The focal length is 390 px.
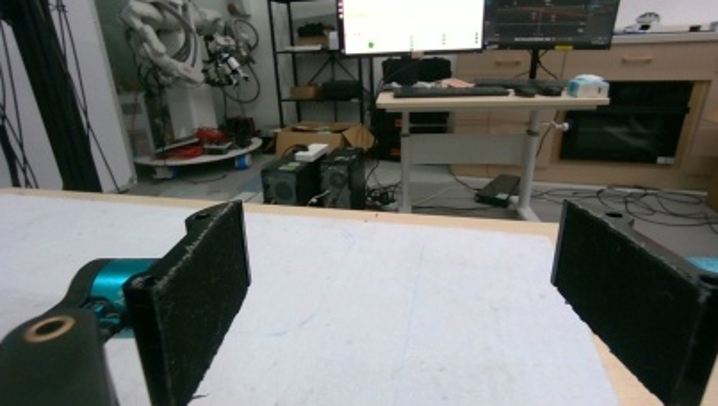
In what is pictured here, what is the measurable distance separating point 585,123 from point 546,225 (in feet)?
7.648

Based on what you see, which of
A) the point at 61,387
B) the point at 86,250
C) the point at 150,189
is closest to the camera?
the point at 61,387

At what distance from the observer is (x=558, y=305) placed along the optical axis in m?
0.295

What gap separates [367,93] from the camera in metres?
3.245

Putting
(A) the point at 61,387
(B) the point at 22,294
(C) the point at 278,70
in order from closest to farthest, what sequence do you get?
(A) the point at 61,387 → (B) the point at 22,294 → (C) the point at 278,70

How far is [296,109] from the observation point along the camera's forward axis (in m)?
3.554

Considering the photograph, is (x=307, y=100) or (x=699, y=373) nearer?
(x=699, y=373)

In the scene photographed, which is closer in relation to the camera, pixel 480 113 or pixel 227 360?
pixel 227 360

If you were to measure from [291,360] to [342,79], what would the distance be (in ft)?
10.974

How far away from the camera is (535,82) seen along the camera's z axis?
1.623 m

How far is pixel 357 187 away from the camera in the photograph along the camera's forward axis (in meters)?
1.957

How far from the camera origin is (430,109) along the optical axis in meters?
1.403

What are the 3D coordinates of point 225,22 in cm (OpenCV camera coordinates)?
(-113.8, -154.4, 327.8)

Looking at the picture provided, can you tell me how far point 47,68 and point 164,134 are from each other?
189.2 cm

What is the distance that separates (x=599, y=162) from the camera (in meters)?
2.411

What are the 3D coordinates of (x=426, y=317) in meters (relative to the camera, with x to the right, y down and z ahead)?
(0.050, 0.085, 0.288)

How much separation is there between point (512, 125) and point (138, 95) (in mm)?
2637

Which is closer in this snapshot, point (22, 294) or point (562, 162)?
point (22, 294)

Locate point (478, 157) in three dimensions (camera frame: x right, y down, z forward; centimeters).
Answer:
(58.4, -22.3, 188.9)

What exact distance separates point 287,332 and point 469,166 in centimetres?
254.0

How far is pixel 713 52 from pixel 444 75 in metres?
1.379

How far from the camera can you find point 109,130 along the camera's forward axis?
223.1cm

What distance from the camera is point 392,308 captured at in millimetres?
300
